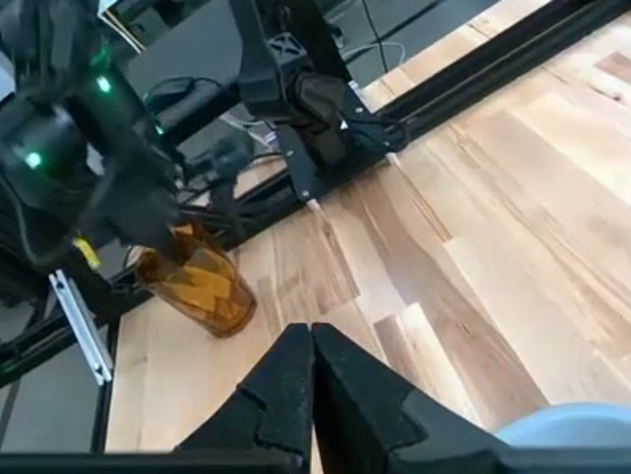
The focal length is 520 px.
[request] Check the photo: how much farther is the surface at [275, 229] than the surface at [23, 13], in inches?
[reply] about 11.7 inches
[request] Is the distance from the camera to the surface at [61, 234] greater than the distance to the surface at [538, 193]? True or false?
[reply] false
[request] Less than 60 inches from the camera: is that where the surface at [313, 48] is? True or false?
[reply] true
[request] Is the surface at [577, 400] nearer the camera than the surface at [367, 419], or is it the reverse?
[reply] the surface at [367, 419]
